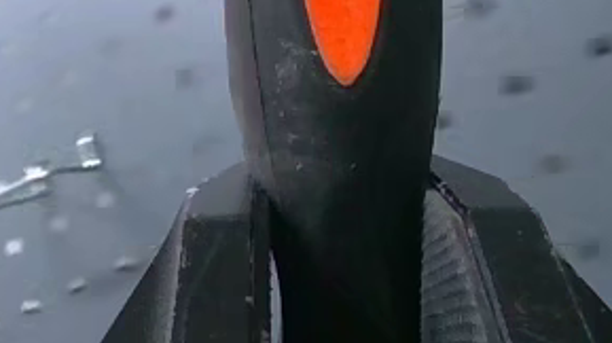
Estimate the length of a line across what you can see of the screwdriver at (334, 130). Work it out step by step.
Real size ≈ 2.0 cm
Opposite edges: (244, 136), (432, 125)
Size in the image = sqrt((432 - 244)^2 + (136 - 125)^2) = 188 px
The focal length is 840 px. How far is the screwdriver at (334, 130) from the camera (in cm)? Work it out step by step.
Distance = focal length * real size / size in the image = 840 * 2.0 / 188 = 8.9 cm
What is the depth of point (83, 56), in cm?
31.4
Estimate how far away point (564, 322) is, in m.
0.07
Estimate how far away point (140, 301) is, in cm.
7.3
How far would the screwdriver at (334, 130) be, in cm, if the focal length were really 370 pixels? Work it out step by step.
Distance = focal length * real size / size in the image = 370 * 2.0 / 188 = 3.9 cm
